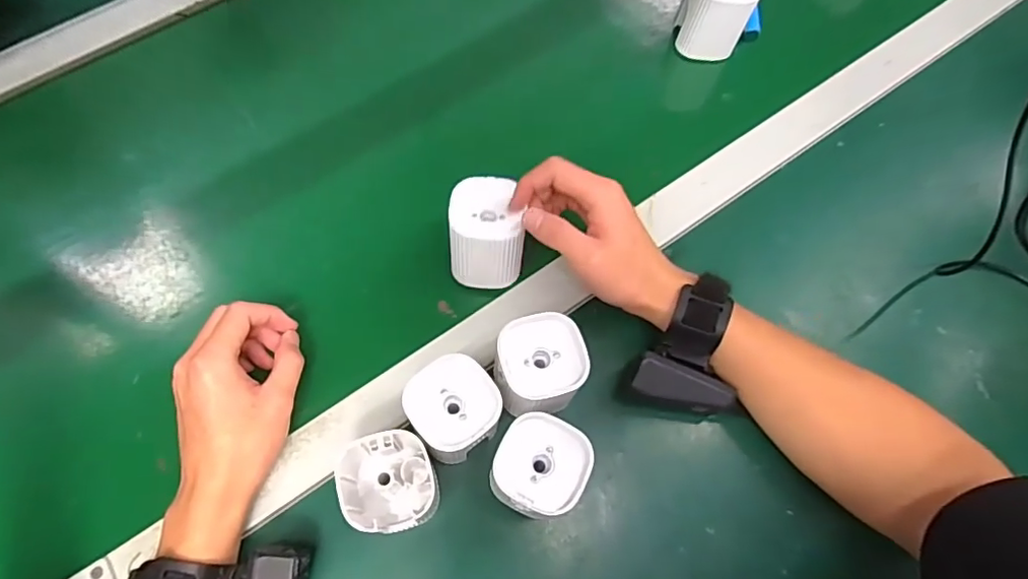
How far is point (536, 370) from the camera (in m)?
0.360
